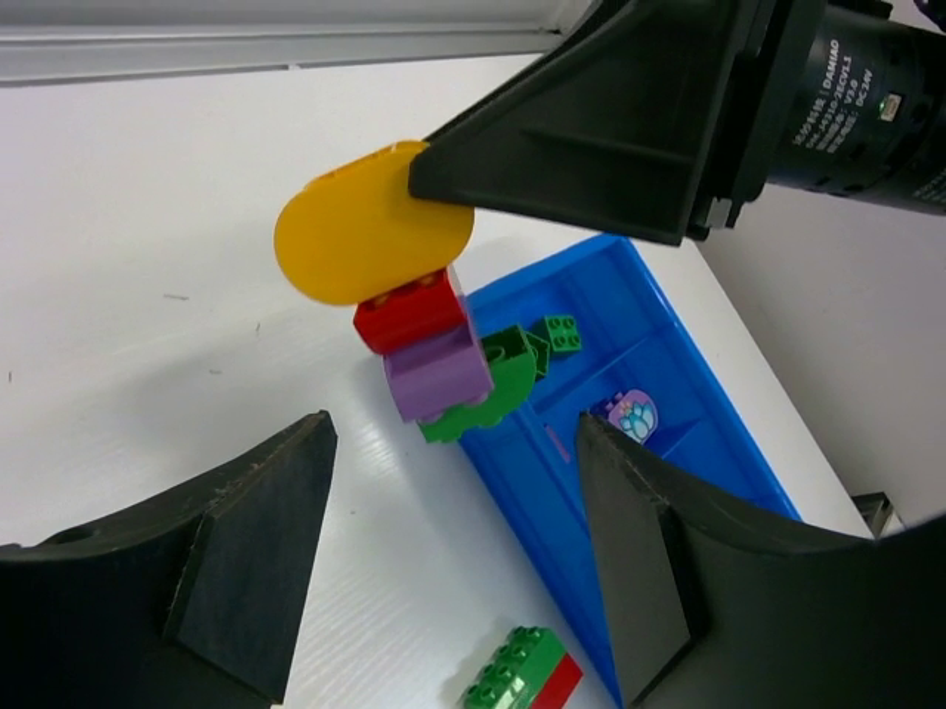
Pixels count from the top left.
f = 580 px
Looking at this frame, should the TCP go left to align with the red lego at (422, 309)?

yep

How far laterally do the gripper fingers have to travel to be aligned with the small purple lego at (438, 372)?

left 6 mm

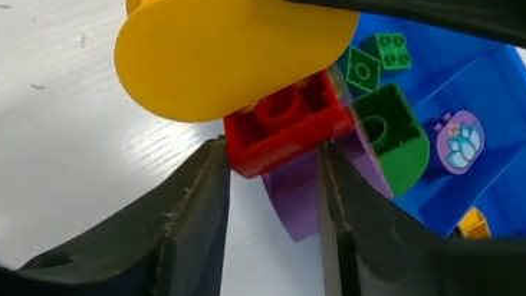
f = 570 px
How far laterally do the gripper fingers have to travel to be aligned with the red lego at (302, 115)?

right 8 mm

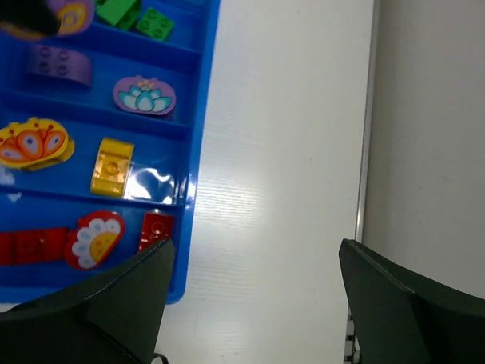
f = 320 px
How far laterally do the gripper fingers have to travel to be aligned with the tray at (49, 198)?

left 215 mm

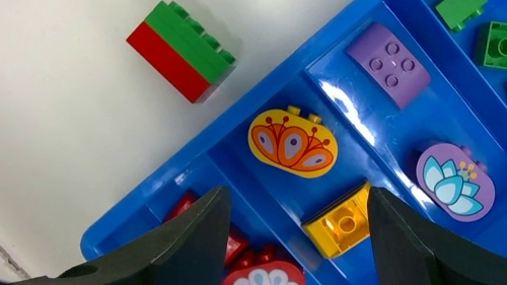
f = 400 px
How far laterally do the gripper fingers have to travel to be aligned with the yellow lego at (342, 228)?

right 30 mm

